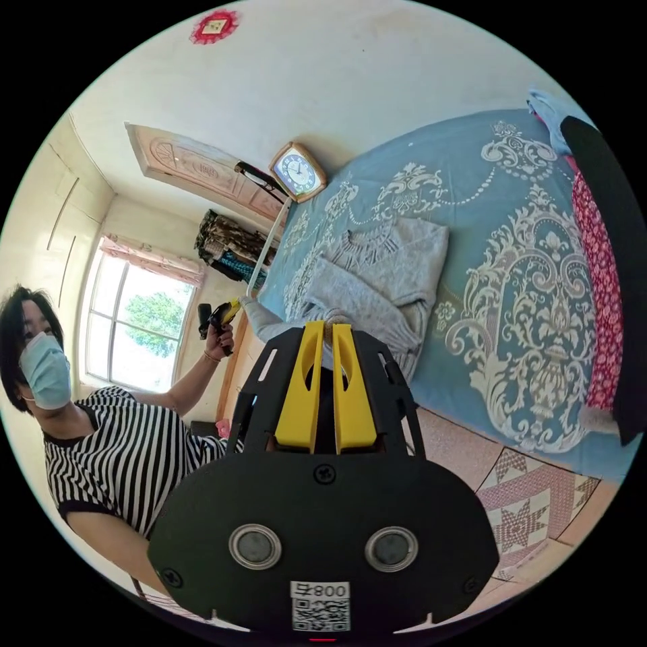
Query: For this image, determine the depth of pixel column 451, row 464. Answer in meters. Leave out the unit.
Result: 0.547
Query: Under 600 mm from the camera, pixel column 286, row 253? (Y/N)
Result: N
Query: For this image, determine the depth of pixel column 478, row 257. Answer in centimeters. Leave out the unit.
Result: 27.3
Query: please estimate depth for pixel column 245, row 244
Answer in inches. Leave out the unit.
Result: 80.8
